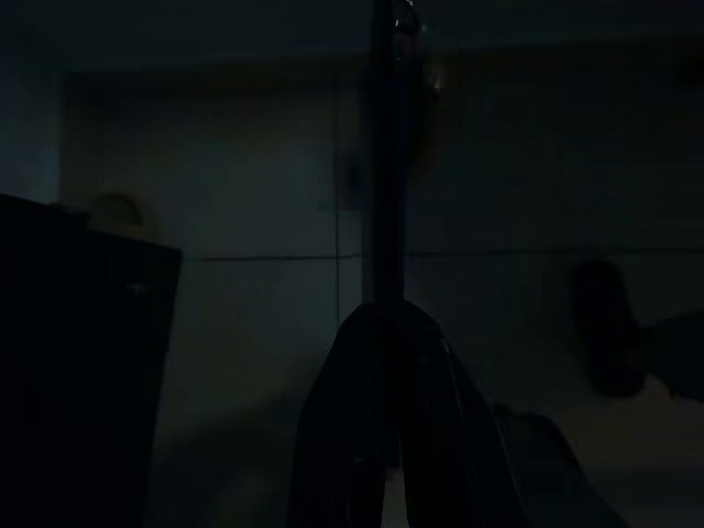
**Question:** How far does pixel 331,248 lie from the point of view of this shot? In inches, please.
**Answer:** The depth is 25.7 in.

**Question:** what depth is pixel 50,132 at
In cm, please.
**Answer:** It's 65.3 cm away.

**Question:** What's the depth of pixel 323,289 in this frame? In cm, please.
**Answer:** Estimated at 64.4 cm.

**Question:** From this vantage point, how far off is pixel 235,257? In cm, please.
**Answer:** The depth is 66.8 cm.

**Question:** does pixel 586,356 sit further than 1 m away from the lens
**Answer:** no

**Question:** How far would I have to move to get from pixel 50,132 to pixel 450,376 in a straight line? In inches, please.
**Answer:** 30.5 in

